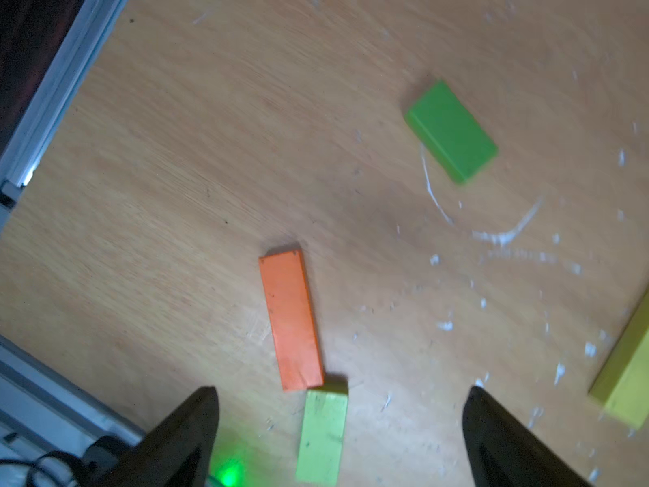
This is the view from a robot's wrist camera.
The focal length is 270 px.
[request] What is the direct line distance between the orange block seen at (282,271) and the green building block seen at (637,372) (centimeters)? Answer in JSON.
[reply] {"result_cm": 25.0}
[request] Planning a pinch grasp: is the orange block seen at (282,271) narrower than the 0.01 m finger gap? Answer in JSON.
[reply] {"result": false}
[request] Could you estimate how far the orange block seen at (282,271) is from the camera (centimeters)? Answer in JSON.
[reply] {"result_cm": 18.6}
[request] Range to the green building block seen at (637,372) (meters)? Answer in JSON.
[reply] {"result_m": 0.185}
